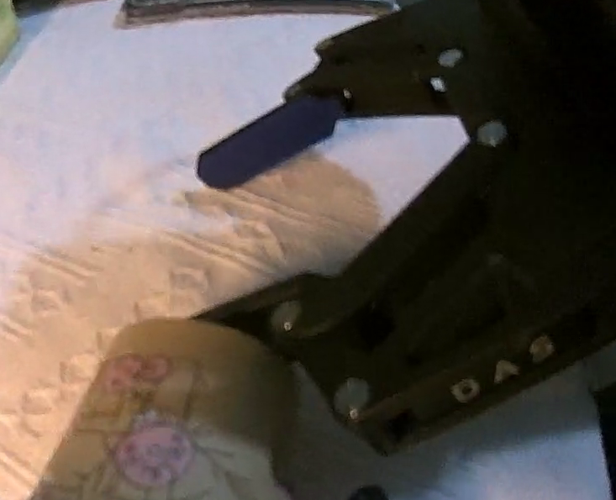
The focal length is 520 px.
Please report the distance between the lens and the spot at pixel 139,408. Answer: 9.7 cm
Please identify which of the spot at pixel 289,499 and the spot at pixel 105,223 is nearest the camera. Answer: the spot at pixel 289,499
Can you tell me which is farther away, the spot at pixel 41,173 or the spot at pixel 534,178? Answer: the spot at pixel 41,173
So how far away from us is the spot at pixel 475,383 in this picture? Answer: 8.9 cm
